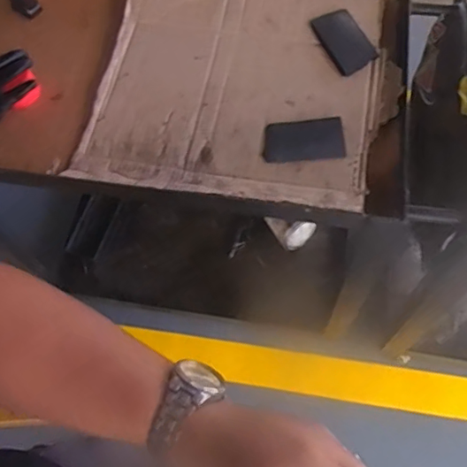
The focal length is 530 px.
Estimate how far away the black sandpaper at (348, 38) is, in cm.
87.5
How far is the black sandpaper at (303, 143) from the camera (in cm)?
79.1
